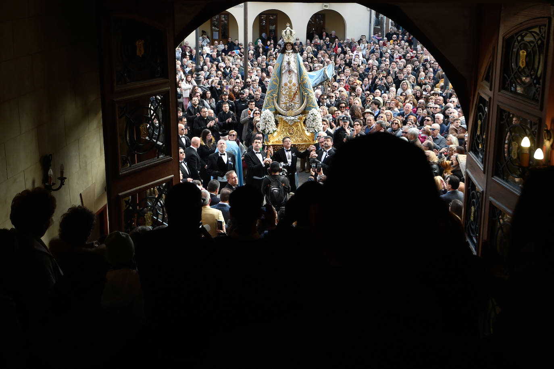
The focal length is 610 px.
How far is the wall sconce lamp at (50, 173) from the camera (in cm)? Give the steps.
Edge pixels: (50, 153), (52, 191)
Actual span ≈ 31.1 cm
Span in pixels = √((52 - 50)² + (191 - 153)²) = 38 px
Depth = focal length × actual span / span in pixels = 610 × 31.1 / 38 = 499.2 cm
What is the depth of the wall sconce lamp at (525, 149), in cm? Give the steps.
Edge pixels: (525, 136), (524, 167)
Actual span ≈ 22.3 cm
Span in pixels = √((525 - 524)² + (167 - 136)²) = 31 px
Depth = focal length × actual span / span in pixels = 610 × 22.3 / 31 = 438.8 cm
